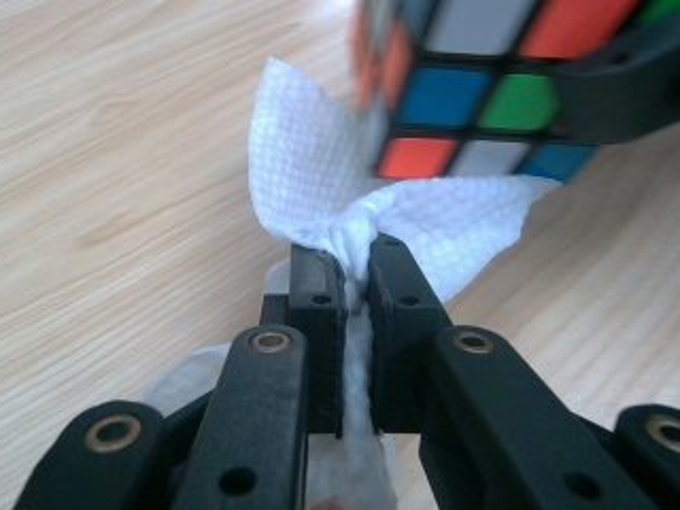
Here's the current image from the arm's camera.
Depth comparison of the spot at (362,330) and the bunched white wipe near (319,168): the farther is the bunched white wipe near (319,168).
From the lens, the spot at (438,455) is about 7 cm away.
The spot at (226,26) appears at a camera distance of 23 cm.
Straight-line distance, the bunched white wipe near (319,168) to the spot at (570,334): 9 cm.
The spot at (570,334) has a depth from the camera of 15 cm.
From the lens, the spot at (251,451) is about 5 cm away.
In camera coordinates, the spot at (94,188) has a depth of 17 cm.
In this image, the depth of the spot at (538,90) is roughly 10 cm.
